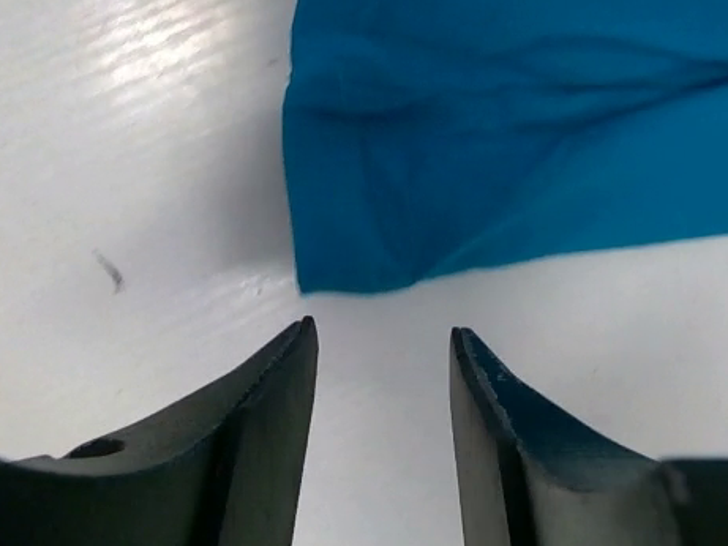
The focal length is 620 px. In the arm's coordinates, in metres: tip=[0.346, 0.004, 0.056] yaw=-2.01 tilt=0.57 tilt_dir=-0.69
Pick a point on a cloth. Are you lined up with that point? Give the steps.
Cloth: pixel (544, 68)
Spot straight below the gripper: (366, 276)
Error right in the image ≈ 0.050 m
Error up in the image ≈ 0.062 m
Image right, in the arm's axes = (cos(yaw), sin(yaw)) = (cos(-2.01), sin(-2.01)) = (-0.425, -0.905)
Image up, in the arm's axes = (-sin(yaw), cos(yaw)) = (0.905, -0.425)
Move = error right × image right + error up × image up = 0.050 × (-0.425, -0.905) + 0.062 × (0.905, -0.425) = (0.035, -0.072) m
New position = tip + move = (0.346, 0.004) + (0.035, -0.072) = (0.381, -0.068) m
Distance to move = √(0.035² + (-0.072)²) = 0.080 m
Lined up (within 0.02 m)? 0.080 ≥ 0.02, so no
